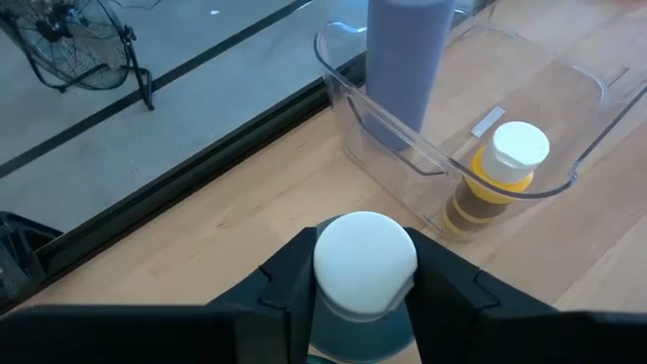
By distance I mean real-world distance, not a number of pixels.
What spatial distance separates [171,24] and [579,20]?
189.5cm

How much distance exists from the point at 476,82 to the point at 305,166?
7.34 inches

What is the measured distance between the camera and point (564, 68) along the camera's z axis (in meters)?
0.315

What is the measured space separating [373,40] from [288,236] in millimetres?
154

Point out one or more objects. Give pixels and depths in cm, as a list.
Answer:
- lilac bottle (404, 56): 19.6 cm
- yellow bottle (495, 177): 17.7 cm

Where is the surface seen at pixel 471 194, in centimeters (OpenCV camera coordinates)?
(8.8, 0.6, 19.8)

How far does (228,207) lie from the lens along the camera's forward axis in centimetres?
27.6

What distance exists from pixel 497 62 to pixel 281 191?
251mm

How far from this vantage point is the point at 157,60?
5.292ft

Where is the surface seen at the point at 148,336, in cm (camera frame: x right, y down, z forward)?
(-2.0, 1.7, 3.6)

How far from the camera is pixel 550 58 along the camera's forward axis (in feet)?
1.059

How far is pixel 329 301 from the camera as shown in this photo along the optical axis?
0.083 m

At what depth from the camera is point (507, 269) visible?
23.5cm

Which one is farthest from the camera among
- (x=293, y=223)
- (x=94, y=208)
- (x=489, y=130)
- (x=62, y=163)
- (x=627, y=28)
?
(x=62, y=163)

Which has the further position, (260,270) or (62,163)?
(62,163)

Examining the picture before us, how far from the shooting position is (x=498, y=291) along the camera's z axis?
0.064m

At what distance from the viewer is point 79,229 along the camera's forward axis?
25.9 cm

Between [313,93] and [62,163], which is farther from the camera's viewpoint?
[62,163]
